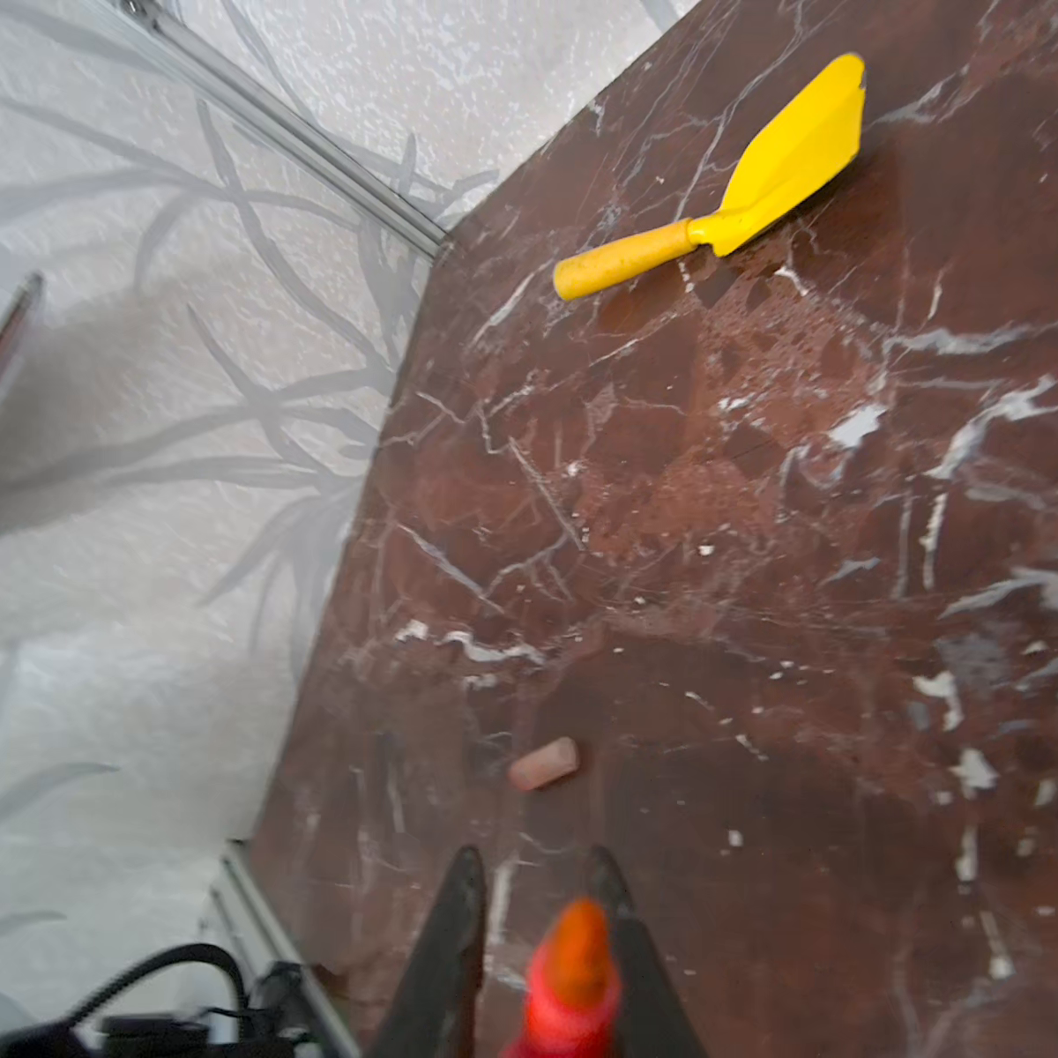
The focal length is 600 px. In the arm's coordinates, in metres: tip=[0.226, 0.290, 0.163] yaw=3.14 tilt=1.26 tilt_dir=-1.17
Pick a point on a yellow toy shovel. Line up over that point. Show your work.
Yellow toy shovel: at (802, 148)
Going straight down, the gripper lands at: (919, 915)
Offset right in the picture ≈ 0.064 m, after correcting for the viewing angle (in raw pixels, the point is left of the landing spot)
Offset up in the picture ≈ 0.298 m
Picture right, in the arm's axes = (cos(yaw), sin(yaw)) = (cos(3.14), sin(3.14)) = (-1.000, 0.002)
Picture up, in the arm's axes = (-sin(yaw), cos(yaw)) = (-0.002, -1.000)
Move = offset right * picture right + offset up * picture up = 0.064 * (-1.000, 0.002) + 0.298 * (-0.002, -1.000) = (-0.065, -0.298) m
Goal = tip + move = (0.226, 0.290) + (-0.065, -0.298) = (0.161, -0.008) m
Distance to move = sqrt((-0.065)^2 + (-0.298)^2) = 0.305 m
Lined up already (within 0.02 m)? 0.305 >= 0.02, so no
